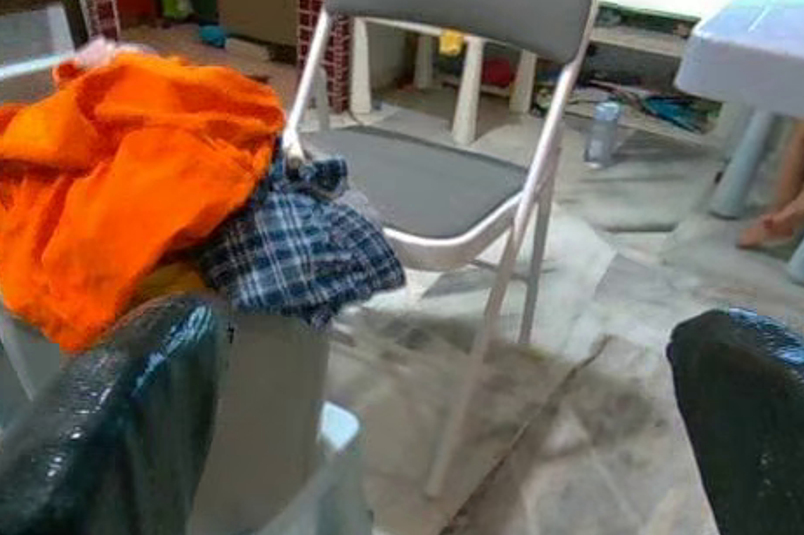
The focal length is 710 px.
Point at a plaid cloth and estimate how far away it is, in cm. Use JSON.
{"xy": [295, 253], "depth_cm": 45.9}
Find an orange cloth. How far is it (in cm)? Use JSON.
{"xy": [102, 176], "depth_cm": 44.4}
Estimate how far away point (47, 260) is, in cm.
43.1
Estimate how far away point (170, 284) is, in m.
0.469
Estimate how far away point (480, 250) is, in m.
0.940
